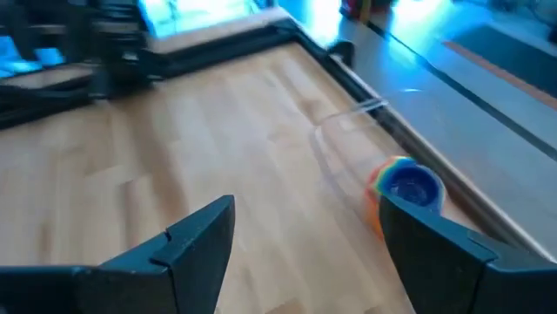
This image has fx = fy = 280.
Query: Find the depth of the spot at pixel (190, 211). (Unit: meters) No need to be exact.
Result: about 0.38 m
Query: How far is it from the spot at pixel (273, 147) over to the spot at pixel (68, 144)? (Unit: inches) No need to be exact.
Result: about 13 in
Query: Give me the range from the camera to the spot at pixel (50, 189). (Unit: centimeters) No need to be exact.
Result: about 41 cm
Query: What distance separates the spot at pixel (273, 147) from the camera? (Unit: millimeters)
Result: about 437 mm
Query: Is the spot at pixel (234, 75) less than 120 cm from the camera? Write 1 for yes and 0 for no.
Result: 1
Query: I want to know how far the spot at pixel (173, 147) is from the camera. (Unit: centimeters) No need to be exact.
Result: about 45 cm
